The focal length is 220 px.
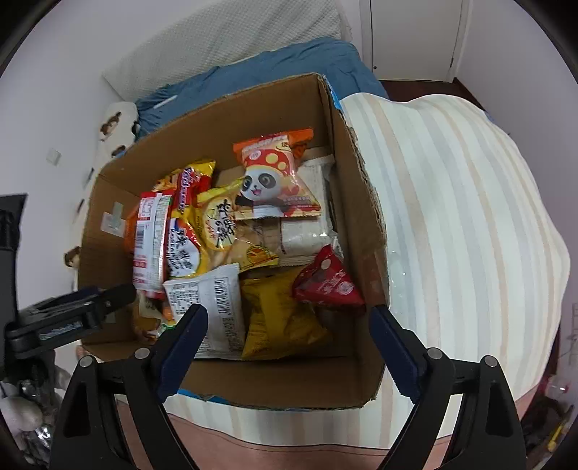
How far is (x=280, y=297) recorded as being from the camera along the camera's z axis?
0.21 m

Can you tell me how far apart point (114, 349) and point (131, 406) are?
273 millimetres

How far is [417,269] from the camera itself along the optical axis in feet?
0.64

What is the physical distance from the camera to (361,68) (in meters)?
0.88

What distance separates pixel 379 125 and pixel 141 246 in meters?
0.35

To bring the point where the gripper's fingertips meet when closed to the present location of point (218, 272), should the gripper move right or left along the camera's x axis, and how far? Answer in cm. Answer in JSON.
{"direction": "left", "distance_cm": 7.0}

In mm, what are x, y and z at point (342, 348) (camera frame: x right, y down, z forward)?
(58, 107, 210)

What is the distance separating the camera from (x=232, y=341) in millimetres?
210

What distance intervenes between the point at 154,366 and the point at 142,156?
0.948ft

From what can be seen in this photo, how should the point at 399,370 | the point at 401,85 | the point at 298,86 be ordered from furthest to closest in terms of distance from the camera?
the point at 401,85 > the point at 298,86 > the point at 399,370

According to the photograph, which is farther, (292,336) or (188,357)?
(292,336)

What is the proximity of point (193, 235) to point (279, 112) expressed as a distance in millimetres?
169

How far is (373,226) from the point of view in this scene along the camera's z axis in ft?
0.42

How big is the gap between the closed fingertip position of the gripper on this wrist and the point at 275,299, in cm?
8.5

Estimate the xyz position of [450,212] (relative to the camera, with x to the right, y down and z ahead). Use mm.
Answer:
(177, -36, 192)

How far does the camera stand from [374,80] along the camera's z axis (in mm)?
843

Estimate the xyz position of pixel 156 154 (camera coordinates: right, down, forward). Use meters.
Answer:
(-0.177, -0.122, 0.246)

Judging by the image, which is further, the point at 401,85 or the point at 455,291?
the point at 401,85

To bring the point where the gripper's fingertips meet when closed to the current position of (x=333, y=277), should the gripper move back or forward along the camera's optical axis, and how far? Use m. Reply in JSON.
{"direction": "forward", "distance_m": 0.067}

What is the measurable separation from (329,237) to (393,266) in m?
0.07

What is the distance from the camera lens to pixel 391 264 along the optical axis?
20.6 cm

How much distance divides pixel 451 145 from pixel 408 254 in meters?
0.16

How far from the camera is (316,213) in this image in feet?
0.64

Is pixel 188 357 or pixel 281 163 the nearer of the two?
pixel 188 357

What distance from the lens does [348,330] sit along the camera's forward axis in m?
0.21

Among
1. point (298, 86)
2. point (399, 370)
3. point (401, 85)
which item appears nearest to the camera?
point (399, 370)

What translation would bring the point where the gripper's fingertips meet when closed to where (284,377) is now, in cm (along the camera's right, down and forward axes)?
(-0.3, 7.5, 3.6)
